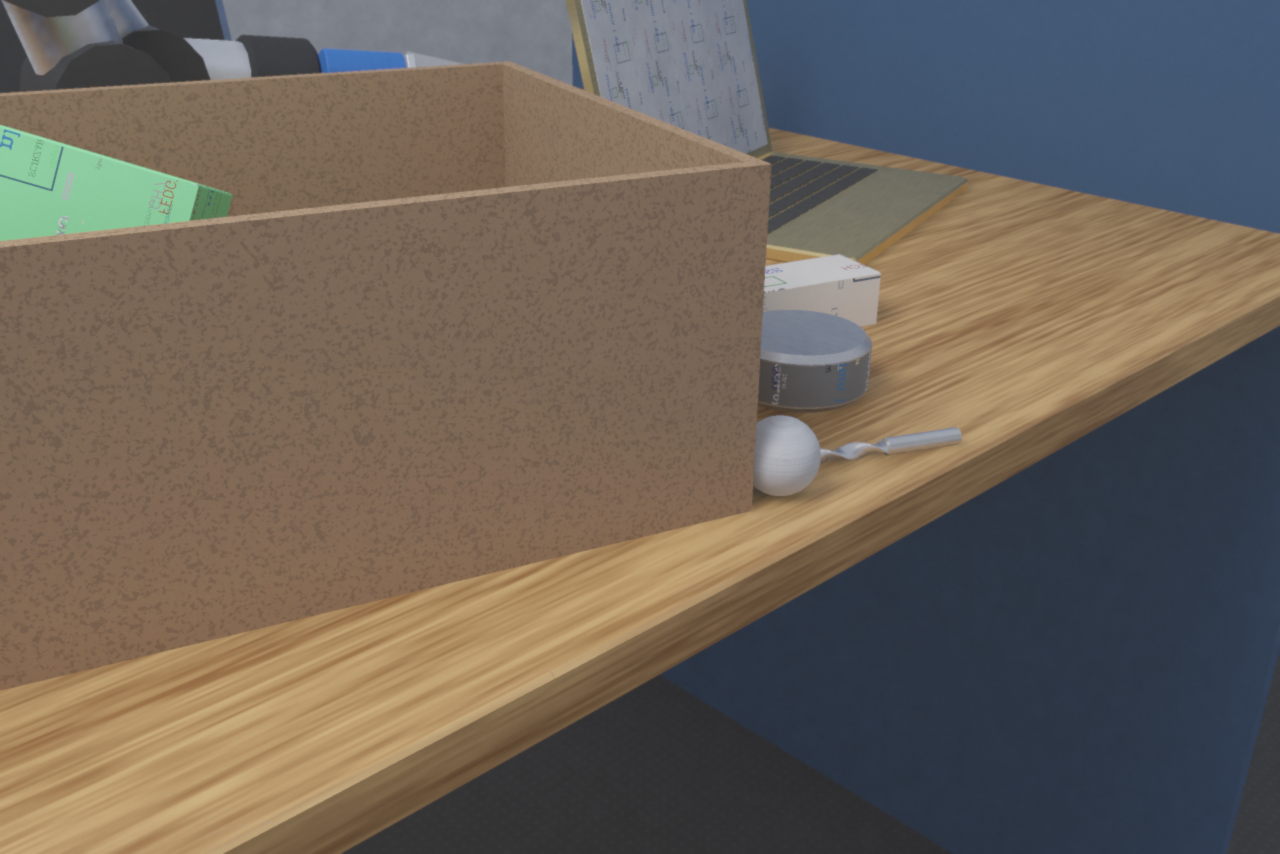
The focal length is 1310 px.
estimated depth of the spot at pixel column 1116, row 495 ... 128 centimetres.
the laptop at pixel column 723, row 104 z-depth ... 122 centimetres.
nearer the camera, the ball at pixel column 784, row 456 or the can at pixel column 812, row 361 ... The ball.
